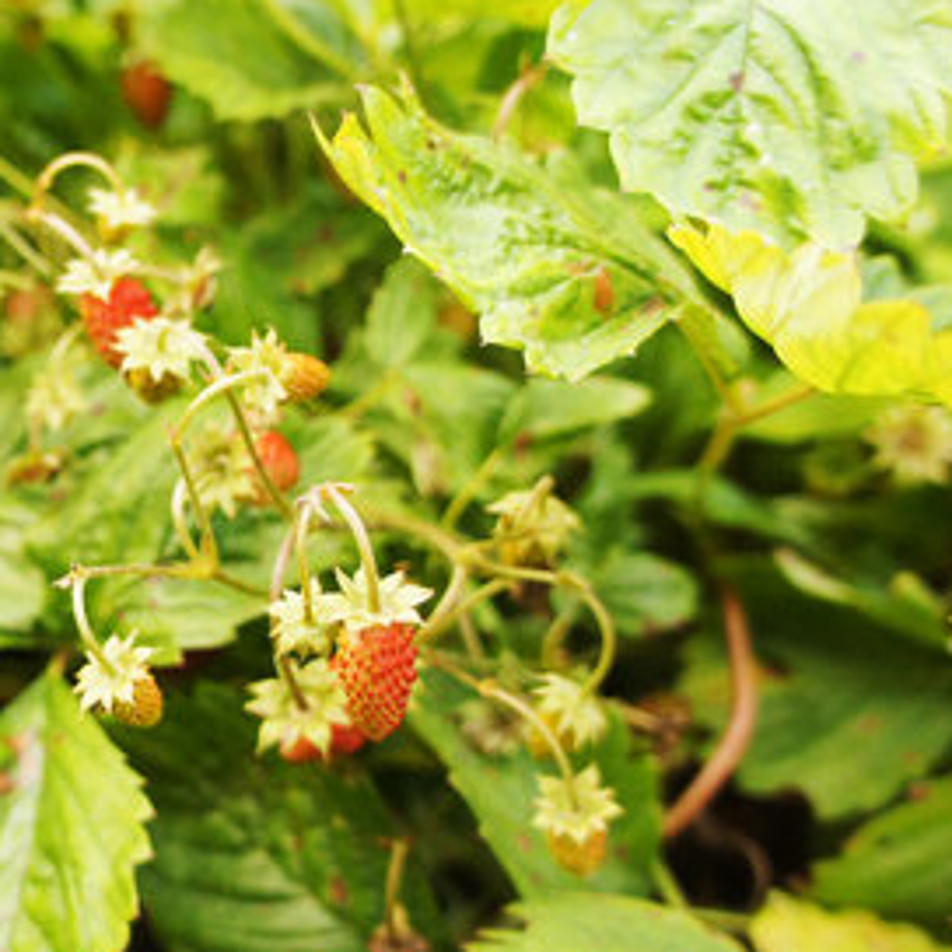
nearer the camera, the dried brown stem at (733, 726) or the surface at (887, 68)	the surface at (887, 68)
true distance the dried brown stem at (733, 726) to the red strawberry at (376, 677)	88 mm
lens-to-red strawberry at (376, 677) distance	193 mm
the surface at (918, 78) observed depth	213 mm
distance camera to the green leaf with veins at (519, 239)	214 mm
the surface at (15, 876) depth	220 mm
